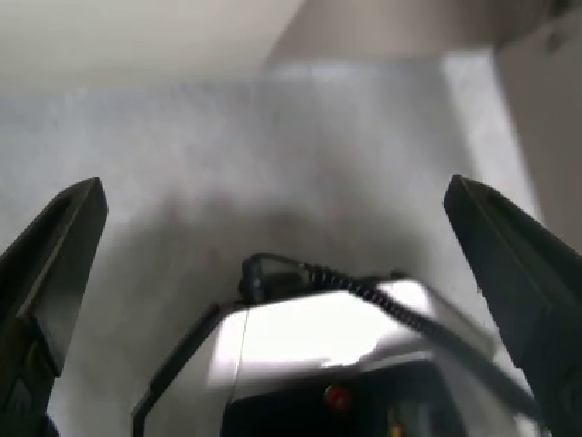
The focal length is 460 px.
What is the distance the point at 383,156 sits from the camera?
2.638 feet

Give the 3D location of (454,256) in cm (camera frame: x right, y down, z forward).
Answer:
(27.8, 6.5, 83.1)

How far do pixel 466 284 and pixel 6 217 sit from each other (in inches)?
29.56

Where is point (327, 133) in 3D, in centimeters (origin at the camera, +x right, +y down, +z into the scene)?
(5.7, -14.1, 77.6)

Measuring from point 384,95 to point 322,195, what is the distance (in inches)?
8.19

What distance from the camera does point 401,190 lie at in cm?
81.0

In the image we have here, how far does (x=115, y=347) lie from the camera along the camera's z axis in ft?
2.190

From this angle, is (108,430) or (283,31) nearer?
(283,31)

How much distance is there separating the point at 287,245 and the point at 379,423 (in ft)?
1.012

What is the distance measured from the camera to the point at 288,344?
1.655ft

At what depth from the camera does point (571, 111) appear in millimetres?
646

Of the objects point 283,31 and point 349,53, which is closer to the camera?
point 283,31

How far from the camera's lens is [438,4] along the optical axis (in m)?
0.690

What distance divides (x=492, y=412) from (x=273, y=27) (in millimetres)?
512

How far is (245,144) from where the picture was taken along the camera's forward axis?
735mm

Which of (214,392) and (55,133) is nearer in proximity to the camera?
(214,392)

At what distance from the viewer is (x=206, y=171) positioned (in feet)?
2.351

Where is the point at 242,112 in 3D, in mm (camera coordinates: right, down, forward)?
(-80, -170, 734)

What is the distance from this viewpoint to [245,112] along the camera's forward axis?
2.414ft

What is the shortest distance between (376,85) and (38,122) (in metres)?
0.545

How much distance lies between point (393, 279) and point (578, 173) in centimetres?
32.6
